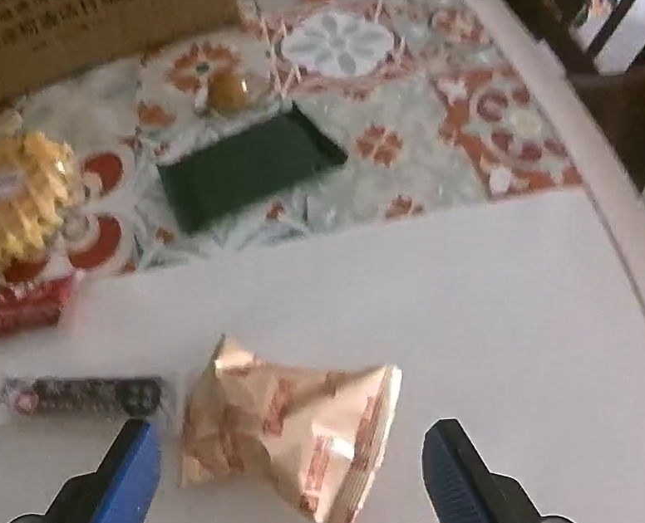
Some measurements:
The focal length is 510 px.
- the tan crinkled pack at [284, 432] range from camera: 168 mm.
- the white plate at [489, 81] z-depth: No white plate visible.
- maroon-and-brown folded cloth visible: No.
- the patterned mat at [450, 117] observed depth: 282 mm.
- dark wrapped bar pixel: [81, 396]
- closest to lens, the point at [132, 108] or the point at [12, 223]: The point at [12, 223].
